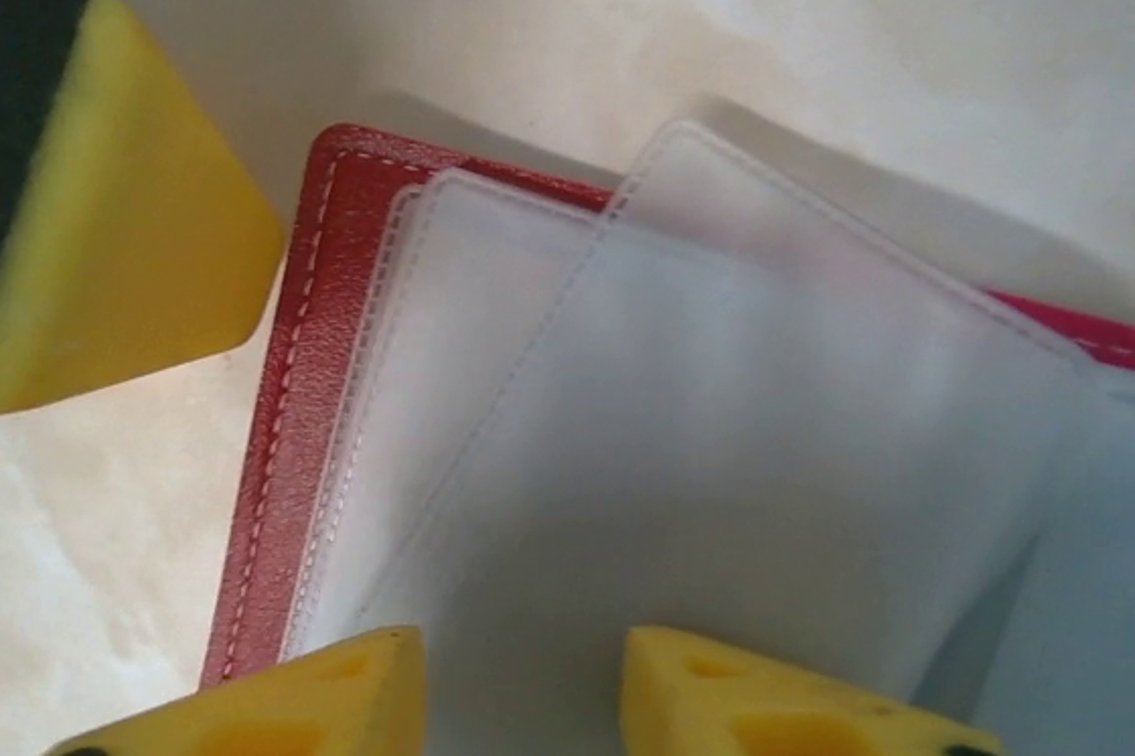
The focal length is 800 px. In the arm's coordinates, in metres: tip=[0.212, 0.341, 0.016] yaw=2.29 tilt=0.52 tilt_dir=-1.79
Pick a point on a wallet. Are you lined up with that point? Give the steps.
Wallet: pixel (463, 444)
Where the gripper would land: (543, 645)
Offset right in the picture ≈ -0.010 m
Offset up in the picture ≈ 0.025 m
Picture right, in the arm's axes = (cos(yaw), sin(yaw)) = (cos(2.29), sin(2.29)) = (-0.659, 0.752)
Picture up, in the arm's axes = (-sin(yaw), cos(yaw)) = (-0.752, -0.659)
Move = offset right * picture right + offset up * picture up = -0.010 * (-0.659, 0.752) + 0.025 * (-0.752, -0.659) = (-0.012, -0.024) m
Target = tip + move = (0.212, 0.341) + (-0.012, -0.024) = (0.200, 0.317) m
Length of the move = sqrt((-0.012)^2 + (-0.024)^2) = 0.027 m
Lined up (within 0.02 m)? 0.027 >= 0.02, so no
